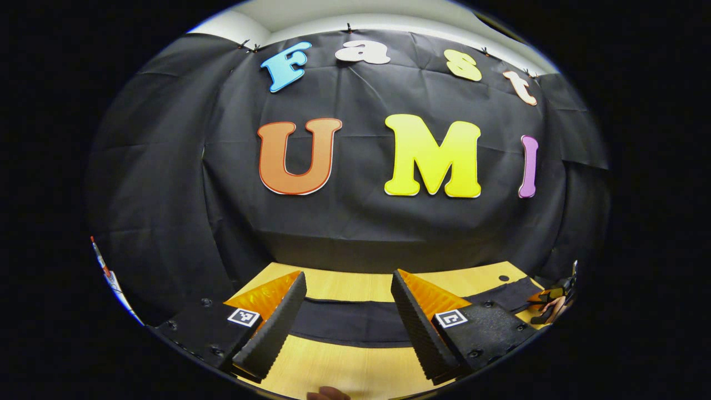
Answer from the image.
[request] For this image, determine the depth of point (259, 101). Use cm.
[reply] 59.0 cm, roughly.
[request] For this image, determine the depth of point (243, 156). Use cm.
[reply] 59.3 cm, roughly.
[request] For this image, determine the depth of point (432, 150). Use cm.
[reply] 52.3 cm, roughly.
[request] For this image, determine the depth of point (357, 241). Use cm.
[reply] 58.5 cm, roughly.
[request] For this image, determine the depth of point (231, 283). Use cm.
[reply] 62.0 cm, roughly.
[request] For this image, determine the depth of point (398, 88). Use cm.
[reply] 50.8 cm, roughly.
